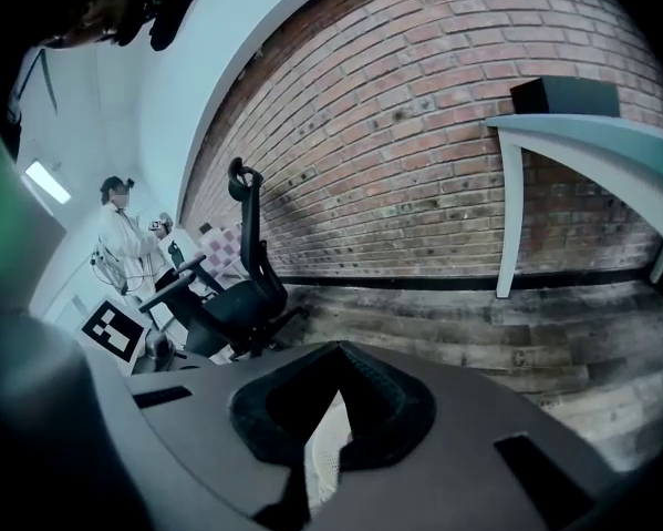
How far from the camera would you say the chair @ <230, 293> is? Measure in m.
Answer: approx. 0.943 m
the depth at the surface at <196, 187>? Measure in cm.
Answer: approx. 143.2 cm
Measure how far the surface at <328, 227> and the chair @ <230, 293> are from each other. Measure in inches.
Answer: approx. 28.1 in
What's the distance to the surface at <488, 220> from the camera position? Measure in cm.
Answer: approx. 48.3 cm
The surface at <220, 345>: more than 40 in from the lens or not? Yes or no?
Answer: no
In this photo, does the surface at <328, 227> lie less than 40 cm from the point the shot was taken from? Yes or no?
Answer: no
